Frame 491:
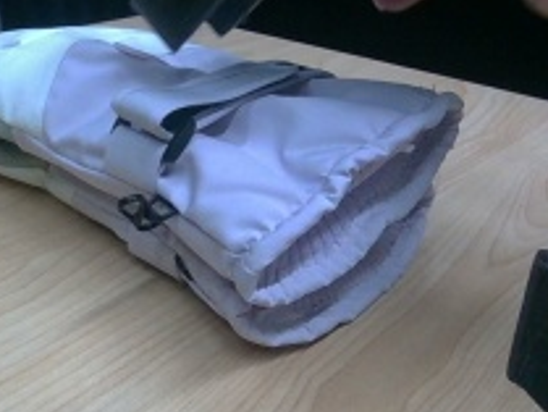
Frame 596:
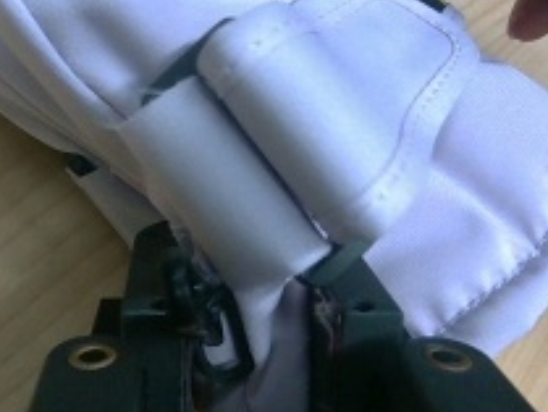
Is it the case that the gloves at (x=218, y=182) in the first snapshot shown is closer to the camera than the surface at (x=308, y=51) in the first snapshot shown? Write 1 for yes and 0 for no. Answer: 1
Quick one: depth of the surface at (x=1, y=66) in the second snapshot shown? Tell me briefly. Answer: 10.3 centimeters.
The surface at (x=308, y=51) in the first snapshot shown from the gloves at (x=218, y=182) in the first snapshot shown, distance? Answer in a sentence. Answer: That's roughly 39.5 centimeters.
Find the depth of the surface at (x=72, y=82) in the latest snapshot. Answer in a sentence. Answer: It's about 8.9 centimeters away.
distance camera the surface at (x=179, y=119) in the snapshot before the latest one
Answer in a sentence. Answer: That's 17.7 centimeters.
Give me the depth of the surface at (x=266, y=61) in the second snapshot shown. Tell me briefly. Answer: Approximately 8.1 centimeters.
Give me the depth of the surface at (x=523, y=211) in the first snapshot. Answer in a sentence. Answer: It's 29.3 centimeters away.
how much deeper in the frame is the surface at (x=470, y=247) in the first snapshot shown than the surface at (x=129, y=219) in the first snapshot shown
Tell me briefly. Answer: Around 6.1 centimeters, I think.
